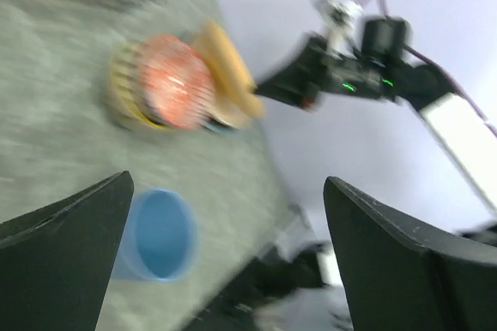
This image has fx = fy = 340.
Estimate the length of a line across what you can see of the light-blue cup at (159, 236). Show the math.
True span ≈ 8.7 cm
Endpoints: (149, 280), (171, 191)
Apparent span = √((171 - 149)² + (280 - 191)²) = 92 px
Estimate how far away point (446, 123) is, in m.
0.451
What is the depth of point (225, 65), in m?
0.539
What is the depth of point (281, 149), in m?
0.887
